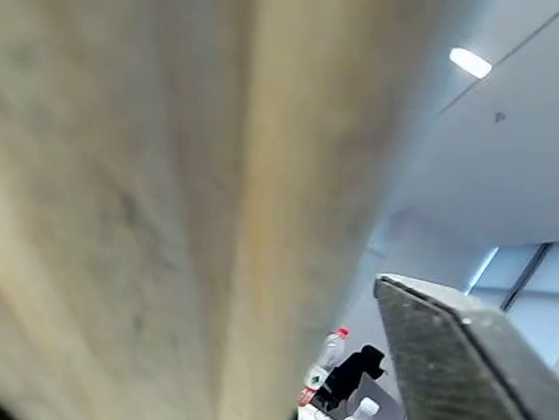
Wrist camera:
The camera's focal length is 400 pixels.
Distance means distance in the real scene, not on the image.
How much distance lies between point (278, 45) and point (412, 346), point to point? -> about 2.3 inches
Say which is nearer to the lens: point (278, 45) or point (36, 136). -> point (36, 136)
Need depth of point (358, 49) from the camera. -> about 3.1 inches
Give me the range from the camera to point (480, 318). -> about 2.7 inches
How far apart, point to point, are point (480, 318) and point (271, 176)? -> about 1.7 inches
Quick one: depth of point (412, 414)? -> about 3.0 inches
